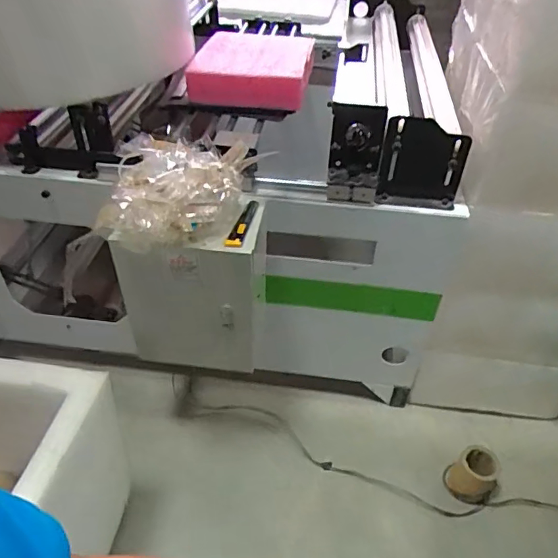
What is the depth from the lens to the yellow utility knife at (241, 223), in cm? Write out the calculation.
Opposite edges: (258, 202), (230, 247)
Physical size across the line of sight ~ 11.5 cm
Apparent size = sqrt((258 - 230)**2 + (247 - 202)**2) = 53 px
Focal length ~ 500 px
Depth = focal length * physical size / apparent size = 500 * 11.5 / 53 = 108.5 cm
